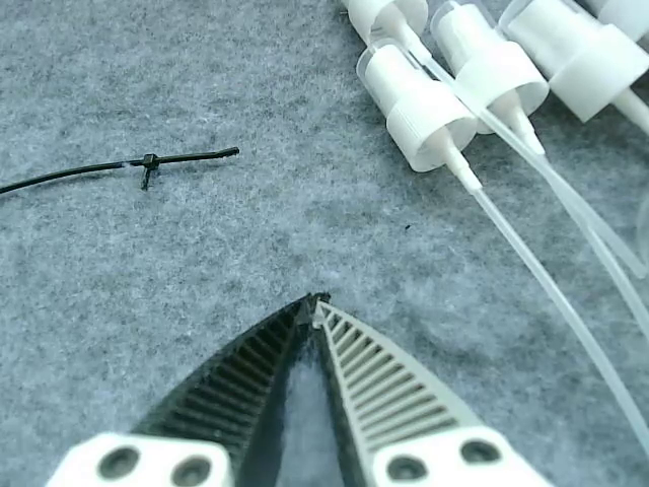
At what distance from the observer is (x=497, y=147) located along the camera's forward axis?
0.15 m

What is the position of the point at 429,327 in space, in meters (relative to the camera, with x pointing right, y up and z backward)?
(0.031, -0.025, -0.136)

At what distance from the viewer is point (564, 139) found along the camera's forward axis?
0.473 ft

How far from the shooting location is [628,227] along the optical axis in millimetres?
133

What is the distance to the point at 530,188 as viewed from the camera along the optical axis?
142 millimetres

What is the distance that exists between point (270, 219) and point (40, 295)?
0.09m

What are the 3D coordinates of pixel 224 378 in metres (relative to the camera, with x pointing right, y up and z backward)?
(-0.021, -0.029, -0.099)

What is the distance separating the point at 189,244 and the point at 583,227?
0.416ft

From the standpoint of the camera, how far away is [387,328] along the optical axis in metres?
0.14

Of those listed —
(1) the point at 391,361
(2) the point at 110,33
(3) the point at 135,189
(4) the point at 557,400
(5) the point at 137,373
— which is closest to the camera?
(1) the point at 391,361

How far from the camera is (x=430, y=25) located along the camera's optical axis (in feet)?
0.54

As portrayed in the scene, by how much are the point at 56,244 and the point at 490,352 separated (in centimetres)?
15.8

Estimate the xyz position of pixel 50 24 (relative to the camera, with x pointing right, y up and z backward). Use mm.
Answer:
(-125, 100, -210)

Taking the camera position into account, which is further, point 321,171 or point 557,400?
point 321,171

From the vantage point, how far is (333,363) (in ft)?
0.34

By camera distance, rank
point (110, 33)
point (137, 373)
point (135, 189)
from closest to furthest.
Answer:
point (137, 373), point (135, 189), point (110, 33)

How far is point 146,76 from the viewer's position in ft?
0.62

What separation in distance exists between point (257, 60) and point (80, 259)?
10.0cm

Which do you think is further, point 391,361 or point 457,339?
point 457,339

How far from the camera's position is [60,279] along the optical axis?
169mm

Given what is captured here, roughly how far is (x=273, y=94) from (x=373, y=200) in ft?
0.19

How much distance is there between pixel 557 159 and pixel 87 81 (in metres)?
0.18
